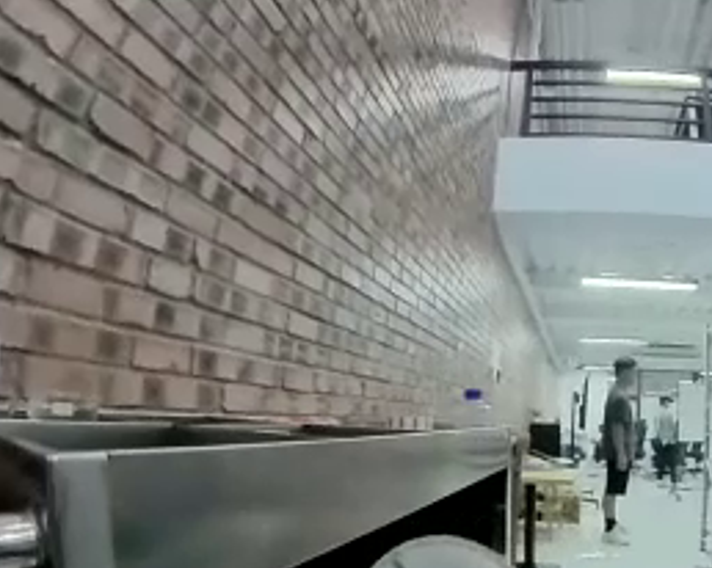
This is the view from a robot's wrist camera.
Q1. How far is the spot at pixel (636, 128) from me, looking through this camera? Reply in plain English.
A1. The camera sees the spot at pixel (636, 128) at a depth of 288.6 cm.

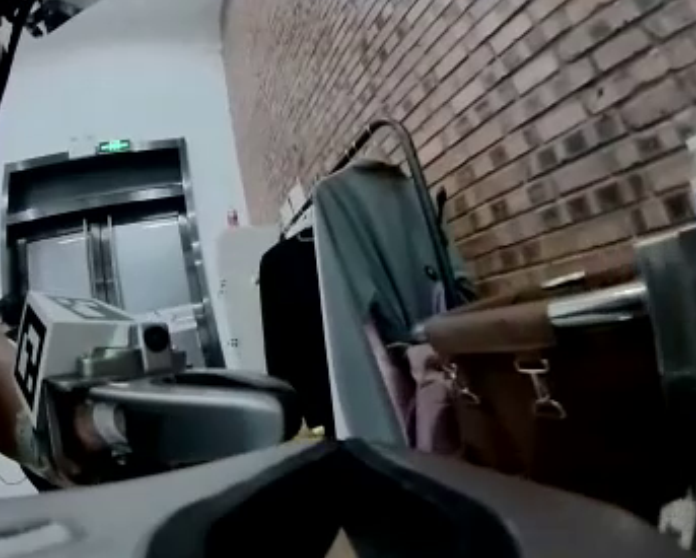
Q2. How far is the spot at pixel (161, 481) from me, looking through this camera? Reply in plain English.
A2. The camera sees the spot at pixel (161, 481) at a depth of 6.2 cm.

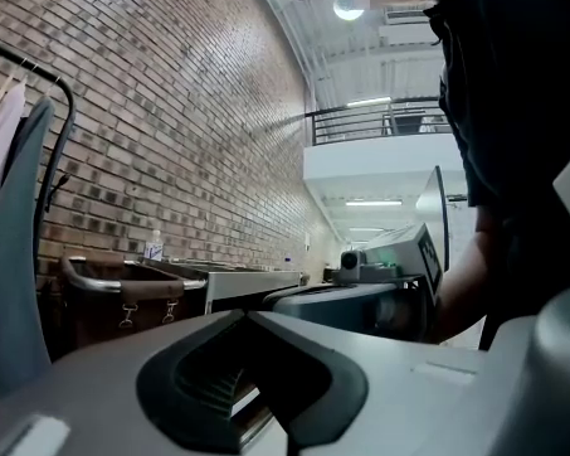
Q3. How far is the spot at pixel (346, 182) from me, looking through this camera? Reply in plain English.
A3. The camera sees the spot at pixel (346, 182) at a depth of 328.3 cm.

